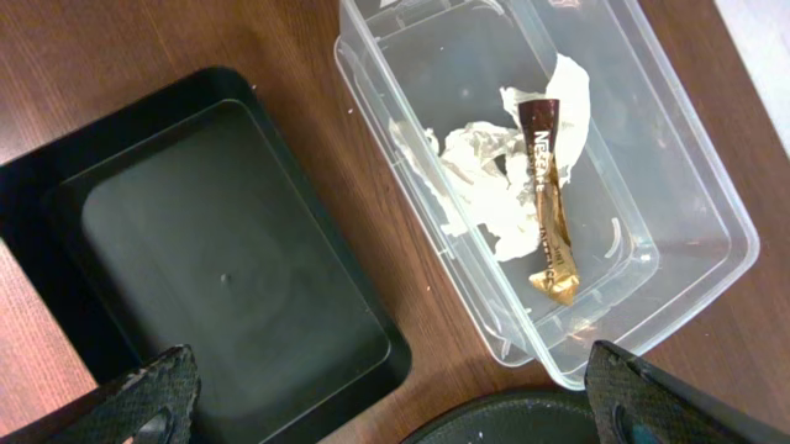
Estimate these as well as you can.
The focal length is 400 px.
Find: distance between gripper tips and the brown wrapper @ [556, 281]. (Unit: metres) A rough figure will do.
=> 0.28
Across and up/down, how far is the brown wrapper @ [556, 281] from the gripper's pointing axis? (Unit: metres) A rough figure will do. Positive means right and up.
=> [0.14, -0.12]
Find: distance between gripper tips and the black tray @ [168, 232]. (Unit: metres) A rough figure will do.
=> 0.28
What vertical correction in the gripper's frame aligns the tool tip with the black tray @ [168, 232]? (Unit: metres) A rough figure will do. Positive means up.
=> -0.07
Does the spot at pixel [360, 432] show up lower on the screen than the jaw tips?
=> yes
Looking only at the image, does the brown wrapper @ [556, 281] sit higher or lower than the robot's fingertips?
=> higher
